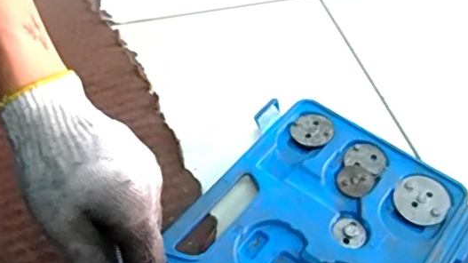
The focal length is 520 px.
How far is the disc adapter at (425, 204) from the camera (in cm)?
49.6
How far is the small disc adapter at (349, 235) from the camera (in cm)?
47.5
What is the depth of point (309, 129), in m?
0.539
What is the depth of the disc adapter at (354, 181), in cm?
50.5
